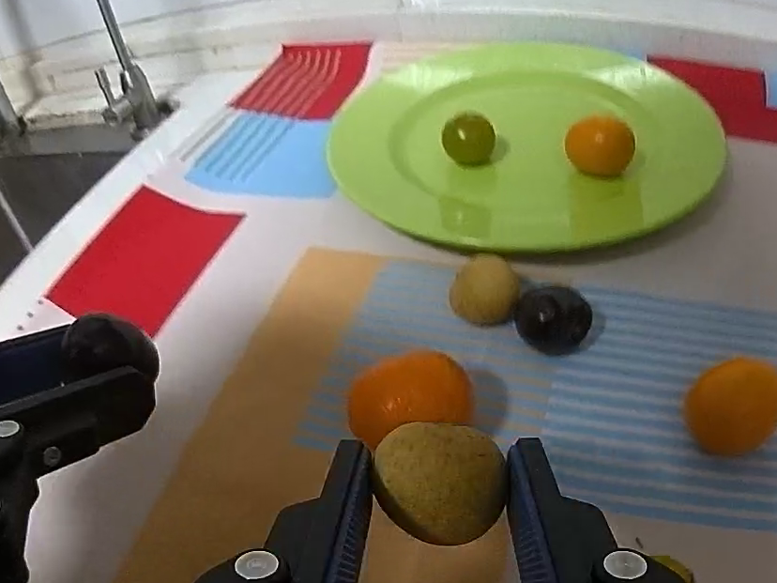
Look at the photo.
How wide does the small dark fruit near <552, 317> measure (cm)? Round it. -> 3 cm
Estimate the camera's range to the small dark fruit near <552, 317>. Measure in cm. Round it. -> 20 cm
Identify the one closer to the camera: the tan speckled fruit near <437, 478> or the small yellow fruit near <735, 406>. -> The tan speckled fruit
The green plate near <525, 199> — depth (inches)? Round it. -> 11 in
